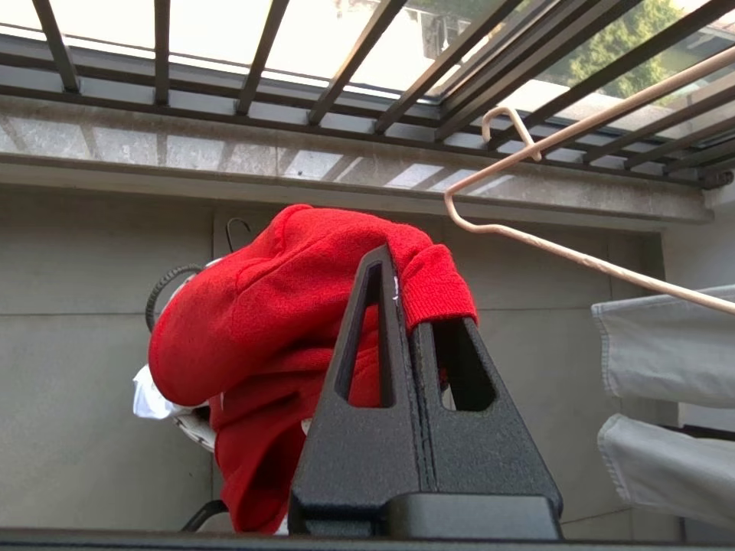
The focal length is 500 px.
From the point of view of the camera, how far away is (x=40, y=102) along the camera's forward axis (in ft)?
2.71

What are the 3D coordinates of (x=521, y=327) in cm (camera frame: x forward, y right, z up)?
(150.1, 45.9, -15.9)

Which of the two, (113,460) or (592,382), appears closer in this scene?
(113,460)

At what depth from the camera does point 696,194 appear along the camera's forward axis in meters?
1.41

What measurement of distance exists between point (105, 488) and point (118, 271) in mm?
463

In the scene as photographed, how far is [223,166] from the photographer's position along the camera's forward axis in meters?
0.93

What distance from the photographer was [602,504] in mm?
1538

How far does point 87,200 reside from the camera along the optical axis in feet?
3.54

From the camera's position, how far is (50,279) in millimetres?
1034

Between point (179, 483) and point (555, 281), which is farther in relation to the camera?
point (555, 281)

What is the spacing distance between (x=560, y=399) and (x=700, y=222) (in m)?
0.64

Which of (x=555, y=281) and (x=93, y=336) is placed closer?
(x=93, y=336)

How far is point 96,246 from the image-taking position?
1077 millimetres

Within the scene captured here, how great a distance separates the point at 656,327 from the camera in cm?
89.8

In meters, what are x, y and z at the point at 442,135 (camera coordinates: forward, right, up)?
(1.043, 0.156, 0.292)

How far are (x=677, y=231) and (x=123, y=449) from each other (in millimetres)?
1616

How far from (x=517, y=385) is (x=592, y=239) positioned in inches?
22.19
